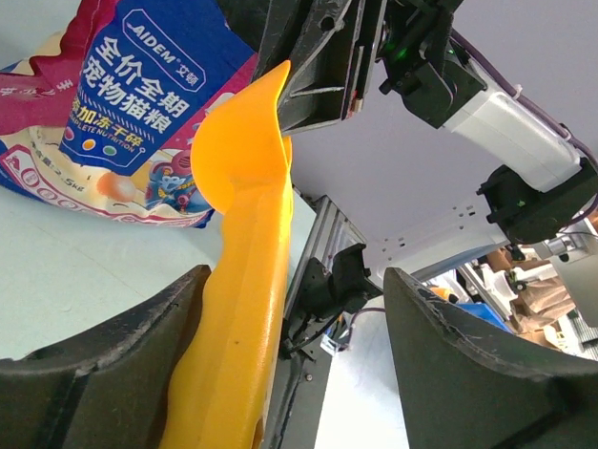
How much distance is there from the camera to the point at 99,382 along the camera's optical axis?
0.07 metres

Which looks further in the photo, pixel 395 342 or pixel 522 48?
pixel 522 48

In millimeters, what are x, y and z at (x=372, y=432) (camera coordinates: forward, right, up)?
(678, 122, -346)

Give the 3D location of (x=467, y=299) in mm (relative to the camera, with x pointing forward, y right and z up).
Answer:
(1328, 552, -245)

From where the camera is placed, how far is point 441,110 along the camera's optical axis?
1.171ft

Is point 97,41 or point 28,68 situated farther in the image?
point 28,68

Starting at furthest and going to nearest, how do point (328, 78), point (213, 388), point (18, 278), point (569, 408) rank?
point (18, 278) → point (328, 78) → point (213, 388) → point (569, 408)

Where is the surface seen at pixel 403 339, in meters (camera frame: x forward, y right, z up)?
(0.120, 0.031, -0.034)

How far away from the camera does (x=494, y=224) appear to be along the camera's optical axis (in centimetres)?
51.3

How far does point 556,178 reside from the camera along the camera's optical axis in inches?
17.63

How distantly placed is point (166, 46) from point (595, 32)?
2.389 feet

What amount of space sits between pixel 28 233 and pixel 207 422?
17.17 inches

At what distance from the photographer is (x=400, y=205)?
0.93m

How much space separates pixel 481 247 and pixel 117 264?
0.47 metres

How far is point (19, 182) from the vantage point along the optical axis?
416 millimetres

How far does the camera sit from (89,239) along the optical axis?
0.48 metres

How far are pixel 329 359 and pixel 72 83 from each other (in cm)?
53.7

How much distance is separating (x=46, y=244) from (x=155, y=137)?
19.3cm

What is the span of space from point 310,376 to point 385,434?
197mm

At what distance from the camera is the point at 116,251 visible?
0.50m

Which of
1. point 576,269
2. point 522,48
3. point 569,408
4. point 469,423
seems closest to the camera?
point 569,408

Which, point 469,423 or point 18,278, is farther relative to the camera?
point 18,278

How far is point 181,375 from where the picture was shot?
0.334 ft
